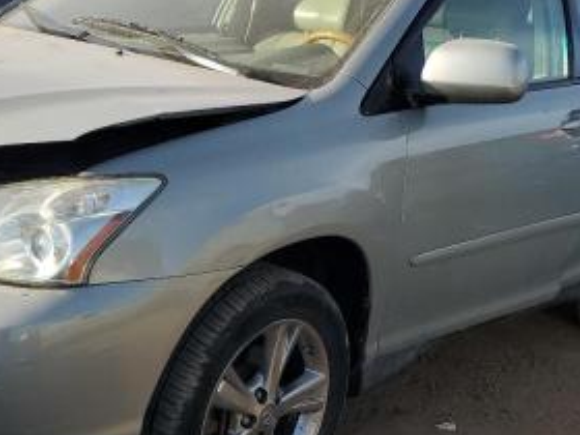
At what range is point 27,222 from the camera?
2539mm

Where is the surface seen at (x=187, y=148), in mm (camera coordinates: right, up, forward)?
(-255, 172, 2769)

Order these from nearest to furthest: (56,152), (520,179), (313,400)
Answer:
1. (56,152)
2. (313,400)
3. (520,179)

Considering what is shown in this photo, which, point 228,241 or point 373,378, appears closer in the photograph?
point 228,241

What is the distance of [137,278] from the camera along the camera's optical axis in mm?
2565

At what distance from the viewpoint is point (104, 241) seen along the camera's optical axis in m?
2.53

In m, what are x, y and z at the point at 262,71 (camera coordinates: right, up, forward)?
(-0.09, 0.44, 3.39)

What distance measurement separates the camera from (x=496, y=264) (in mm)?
4006

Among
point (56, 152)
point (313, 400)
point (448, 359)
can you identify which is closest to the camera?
point (56, 152)

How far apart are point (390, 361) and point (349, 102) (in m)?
0.90

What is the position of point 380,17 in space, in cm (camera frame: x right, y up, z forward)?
(28, 62, 350)

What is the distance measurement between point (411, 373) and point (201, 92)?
207 cm

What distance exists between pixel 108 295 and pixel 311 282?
0.78 meters

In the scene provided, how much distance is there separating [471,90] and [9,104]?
4.47 ft

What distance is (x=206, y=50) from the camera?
3.55 m

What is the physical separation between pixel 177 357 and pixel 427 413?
5.92 ft

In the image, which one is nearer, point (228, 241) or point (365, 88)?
point (228, 241)

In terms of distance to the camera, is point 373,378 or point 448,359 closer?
point 373,378

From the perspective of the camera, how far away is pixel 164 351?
2.67m

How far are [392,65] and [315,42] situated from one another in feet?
0.87

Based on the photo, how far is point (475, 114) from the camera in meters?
3.75

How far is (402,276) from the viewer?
3507 millimetres

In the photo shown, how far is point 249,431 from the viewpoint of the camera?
3052mm
